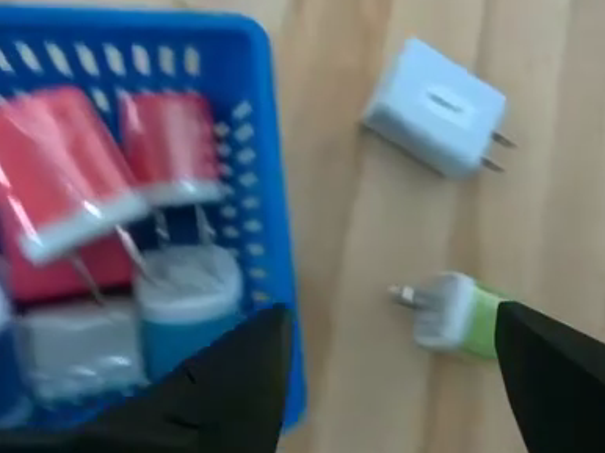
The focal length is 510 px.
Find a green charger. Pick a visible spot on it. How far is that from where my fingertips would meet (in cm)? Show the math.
Where the fingertips would meet: pixel (399, 320), depth ≈ 11.0 cm
Green charger: pixel (453, 304), depth ≈ 18.5 cm
Forward = object depth − fingertip depth = 18.5 − 11.0 = 7.5 cm
Right of the fingertips ≈ 2.7 cm
Down from the fingertips ≈ 0.8 cm
Straight-line distance = √(forward² + right² + down²) = √(7.5² + 2.7² + 0.8²) = 8.0 cm
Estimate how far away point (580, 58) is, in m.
0.244
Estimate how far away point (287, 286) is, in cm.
13.5
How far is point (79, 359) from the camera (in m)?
0.135
